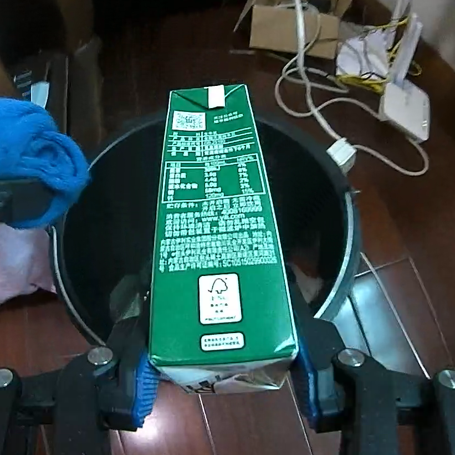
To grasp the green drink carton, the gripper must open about 4 cm.
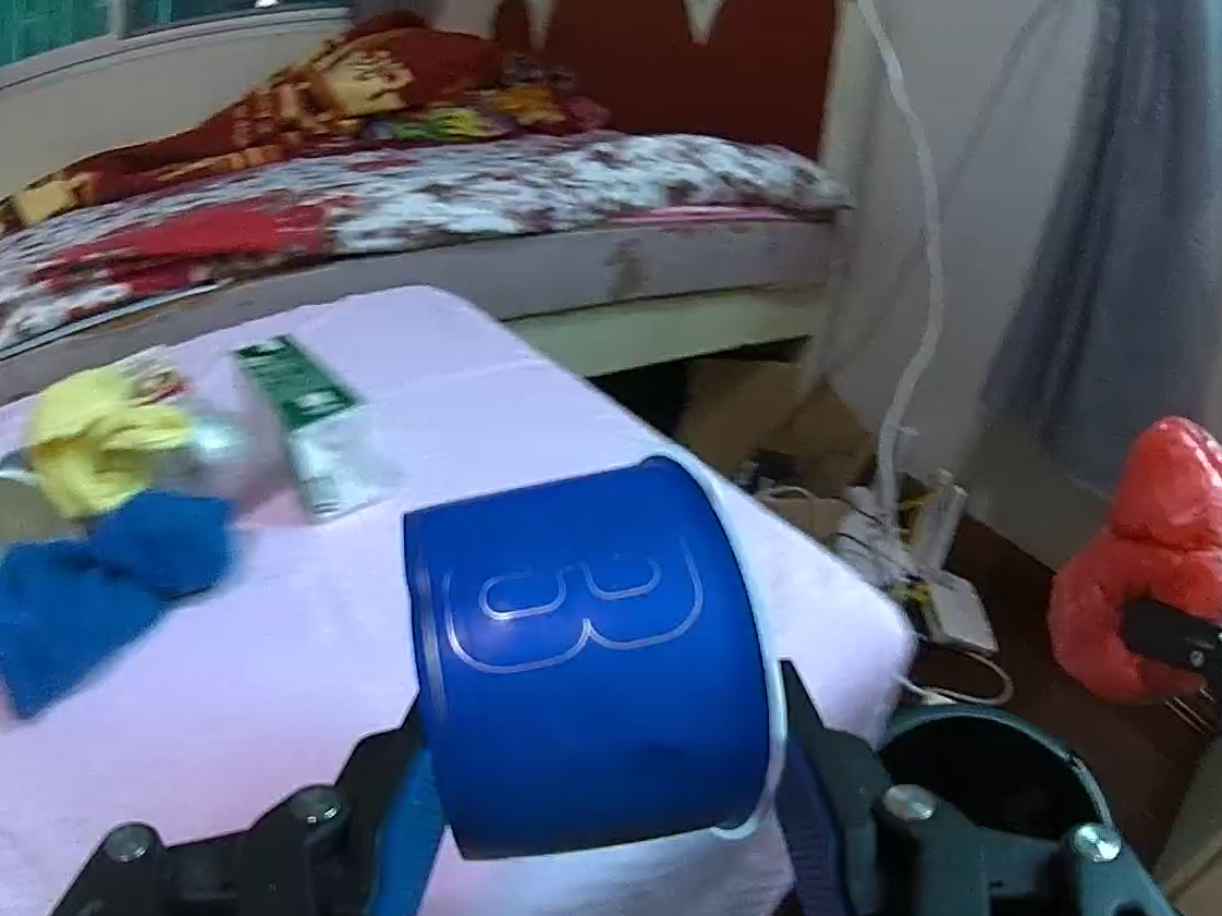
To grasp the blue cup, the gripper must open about 5 cm.
